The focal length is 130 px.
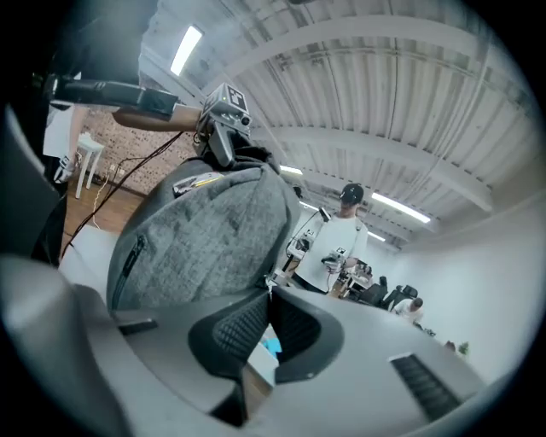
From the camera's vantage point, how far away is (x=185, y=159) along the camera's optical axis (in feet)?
8.831

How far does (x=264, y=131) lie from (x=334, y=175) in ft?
7.155

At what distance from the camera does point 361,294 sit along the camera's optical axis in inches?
72.52

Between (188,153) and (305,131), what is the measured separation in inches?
107.98

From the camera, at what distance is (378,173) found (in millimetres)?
2154

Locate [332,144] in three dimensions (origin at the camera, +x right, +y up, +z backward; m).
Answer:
(1.021, 1.217, -1.878)

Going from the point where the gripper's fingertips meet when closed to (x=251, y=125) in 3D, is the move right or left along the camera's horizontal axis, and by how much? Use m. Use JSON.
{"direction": "left", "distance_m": 0.528}

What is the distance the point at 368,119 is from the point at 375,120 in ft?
0.368

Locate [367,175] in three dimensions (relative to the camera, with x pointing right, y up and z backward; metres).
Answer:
(2.161, 0.946, -2.443)

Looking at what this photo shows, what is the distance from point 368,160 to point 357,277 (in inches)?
111.85

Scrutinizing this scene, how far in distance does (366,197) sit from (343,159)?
122.0 centimetres

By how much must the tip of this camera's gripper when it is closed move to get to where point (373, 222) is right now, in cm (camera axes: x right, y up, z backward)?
(349.2, -11.6, -363.9)

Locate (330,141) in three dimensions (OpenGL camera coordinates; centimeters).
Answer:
(99.3, 127.4, -186.9)

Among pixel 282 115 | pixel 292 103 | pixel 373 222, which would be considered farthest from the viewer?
pixel 373 222

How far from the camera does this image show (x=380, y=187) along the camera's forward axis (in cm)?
247.0

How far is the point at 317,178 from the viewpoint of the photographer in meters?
3.634

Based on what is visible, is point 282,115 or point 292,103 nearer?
point 292,103

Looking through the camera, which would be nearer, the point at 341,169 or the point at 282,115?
the point at 282,115

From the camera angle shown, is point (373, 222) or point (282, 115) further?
point (373, 222)

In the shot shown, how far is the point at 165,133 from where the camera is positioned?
81.87 inches

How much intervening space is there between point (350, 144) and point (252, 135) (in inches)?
95.40

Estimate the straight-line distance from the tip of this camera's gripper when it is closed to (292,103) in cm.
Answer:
265.5

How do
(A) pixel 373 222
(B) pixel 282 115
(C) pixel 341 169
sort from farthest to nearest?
(A) pixel 373 222
(C) pixel 341 169
(B) pixel 282 115

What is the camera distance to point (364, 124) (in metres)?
1.411

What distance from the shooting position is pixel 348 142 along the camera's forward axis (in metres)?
1.694

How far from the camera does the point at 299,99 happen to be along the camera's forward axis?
1.633 meters
